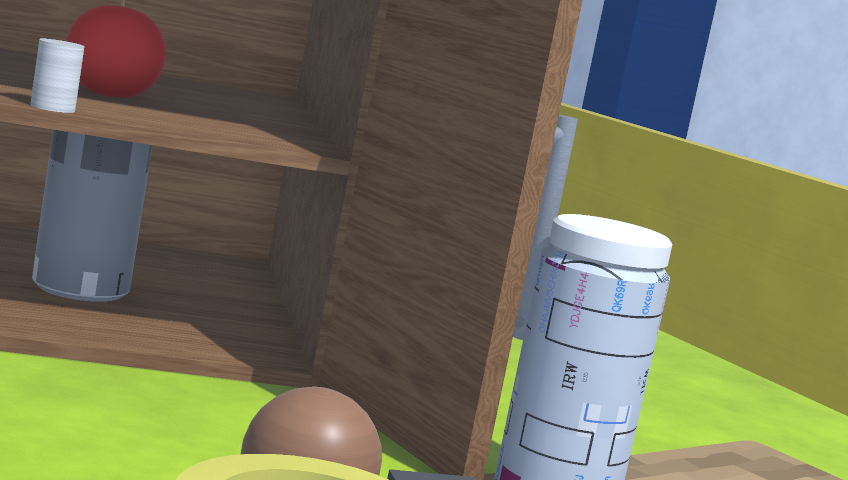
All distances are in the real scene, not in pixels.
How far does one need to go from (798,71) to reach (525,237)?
8.741 ft

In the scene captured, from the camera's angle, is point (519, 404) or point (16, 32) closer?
point (519, 404)

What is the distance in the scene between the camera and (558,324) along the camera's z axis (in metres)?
0.748

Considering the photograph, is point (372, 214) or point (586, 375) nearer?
point (586, 375)

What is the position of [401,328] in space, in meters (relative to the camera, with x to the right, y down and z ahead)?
(-0.013, 0.050, 0.833)

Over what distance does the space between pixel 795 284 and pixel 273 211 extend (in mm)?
433

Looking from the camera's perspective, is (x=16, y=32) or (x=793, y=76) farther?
(x=793, y=76)

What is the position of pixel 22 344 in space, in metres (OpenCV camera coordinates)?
(-0.239, 0.062, 0.868)

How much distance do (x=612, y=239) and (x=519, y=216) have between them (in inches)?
1.96

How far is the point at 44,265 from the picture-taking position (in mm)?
973

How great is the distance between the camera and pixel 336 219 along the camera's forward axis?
0.901 meters

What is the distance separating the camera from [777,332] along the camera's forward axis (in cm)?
121.4

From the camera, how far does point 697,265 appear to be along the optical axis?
1.294 m

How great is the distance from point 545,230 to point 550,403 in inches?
3.89

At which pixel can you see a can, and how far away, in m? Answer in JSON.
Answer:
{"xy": [90, 216], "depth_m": 0.960}

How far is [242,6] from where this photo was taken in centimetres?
115.2

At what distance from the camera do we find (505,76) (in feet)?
2.507

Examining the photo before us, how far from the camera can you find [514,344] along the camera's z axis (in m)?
1.121
